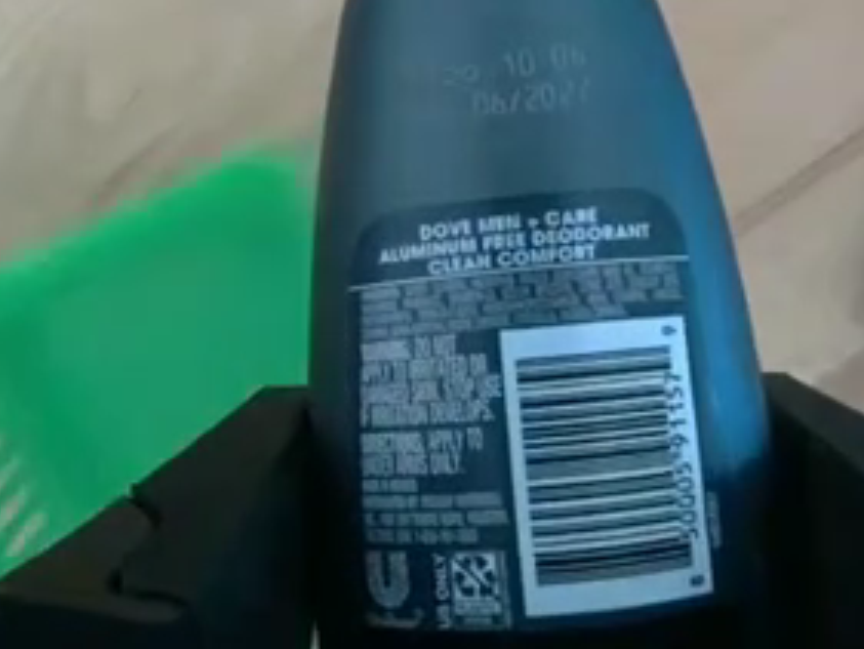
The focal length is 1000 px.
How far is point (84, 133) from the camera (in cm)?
22.9
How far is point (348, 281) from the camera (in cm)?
8.8
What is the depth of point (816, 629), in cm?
8.6
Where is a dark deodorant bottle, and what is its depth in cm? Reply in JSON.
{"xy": [542, 429], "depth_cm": 7.8}
